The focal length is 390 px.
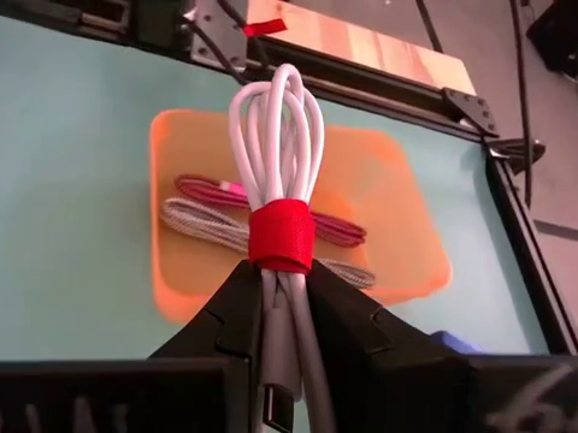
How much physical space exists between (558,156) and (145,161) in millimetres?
2389

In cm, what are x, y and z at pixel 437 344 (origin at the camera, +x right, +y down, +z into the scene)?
(2.4, 2.1, 6.7)

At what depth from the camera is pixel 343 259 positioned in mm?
304

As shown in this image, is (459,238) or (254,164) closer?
(254,164)

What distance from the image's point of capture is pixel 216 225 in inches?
10.49

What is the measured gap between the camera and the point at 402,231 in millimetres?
277

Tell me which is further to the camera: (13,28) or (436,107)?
(436,107)

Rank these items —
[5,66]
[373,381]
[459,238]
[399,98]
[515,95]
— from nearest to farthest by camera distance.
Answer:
1. [373,381]
2. [5,66]
3. [459,238]
4. [399,98]
5. [515,95]

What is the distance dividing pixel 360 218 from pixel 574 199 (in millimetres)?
2114

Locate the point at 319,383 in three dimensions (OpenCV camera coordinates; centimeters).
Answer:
(0.6, 3.3, 7.8)

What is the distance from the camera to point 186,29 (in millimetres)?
333

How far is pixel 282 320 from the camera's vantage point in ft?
0.28

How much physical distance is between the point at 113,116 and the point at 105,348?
0.569 ft

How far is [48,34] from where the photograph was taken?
303mm

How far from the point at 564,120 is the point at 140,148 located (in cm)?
271.6

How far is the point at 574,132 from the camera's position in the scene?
2.34m

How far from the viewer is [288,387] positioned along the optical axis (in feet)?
0.27

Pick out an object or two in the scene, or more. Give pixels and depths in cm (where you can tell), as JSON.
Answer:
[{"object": "dark red cable", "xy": [216, 190]}, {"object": "flat orange-brown tray", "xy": [403, 181], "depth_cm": 28.8}, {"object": "grey braided cable", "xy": [204, 223]}, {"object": "red tie", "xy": [281, 235]}, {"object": "white cable", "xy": [277, 132]}]
